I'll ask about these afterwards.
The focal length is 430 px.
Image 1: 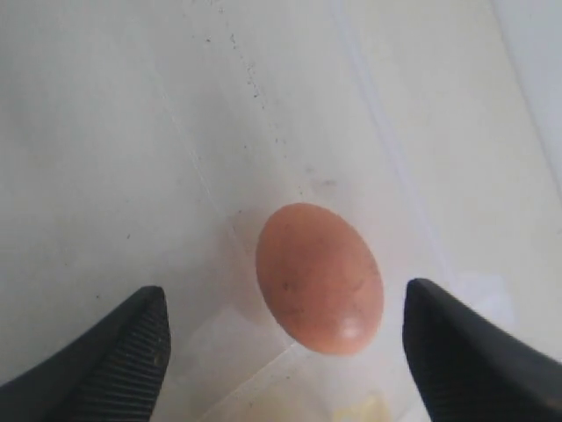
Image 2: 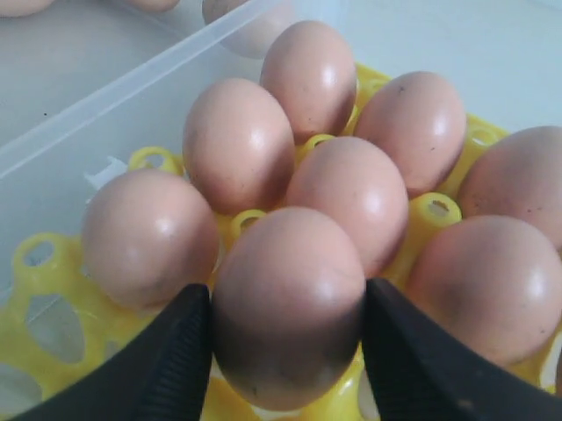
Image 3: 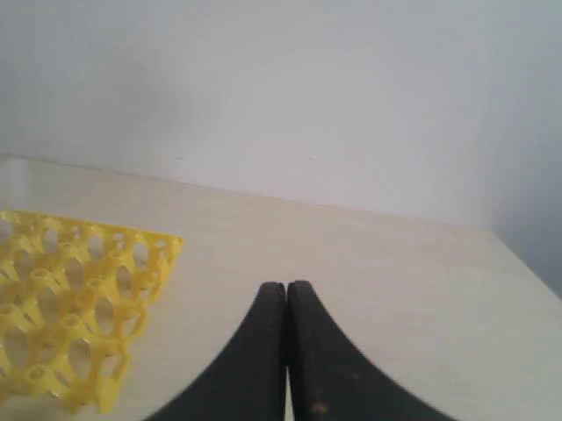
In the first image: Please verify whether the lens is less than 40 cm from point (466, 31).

yes

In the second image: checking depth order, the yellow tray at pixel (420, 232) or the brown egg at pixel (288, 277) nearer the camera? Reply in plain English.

Between the brown egg at pixel (288, 277) and the yellow tray at pixel (420, 232), the nearer to the camera turns out to be the brown egg.

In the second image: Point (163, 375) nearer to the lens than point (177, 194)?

yes

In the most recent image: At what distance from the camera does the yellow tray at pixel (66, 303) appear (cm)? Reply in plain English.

From the look of it, the yellow tray at pixel (66, 303) is 36.0 cm from the camera.

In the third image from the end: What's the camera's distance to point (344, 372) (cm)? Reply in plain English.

From the lens, point (344, 372) is about 20.8 cm away.

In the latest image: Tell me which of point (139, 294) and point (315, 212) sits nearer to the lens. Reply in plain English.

Of point (139, 294) and point (315, 212), the shallower in depth is point (139, 294).

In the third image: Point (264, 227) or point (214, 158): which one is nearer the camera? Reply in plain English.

Out of point (264, 227) and point (214, 158), closest to the camera is point (264, 227).

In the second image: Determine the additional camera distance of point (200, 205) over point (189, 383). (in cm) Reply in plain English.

The distance from the camera to point (200, 205) exceeds that to point (189, 383) by 3.3 cm.

